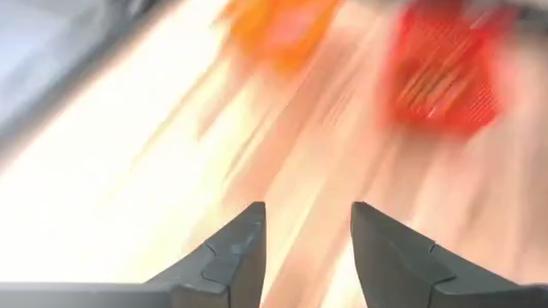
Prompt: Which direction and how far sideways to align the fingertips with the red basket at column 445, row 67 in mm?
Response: right 188 millimetres

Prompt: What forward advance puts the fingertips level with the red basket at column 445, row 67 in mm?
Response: approx. 325 millimetres

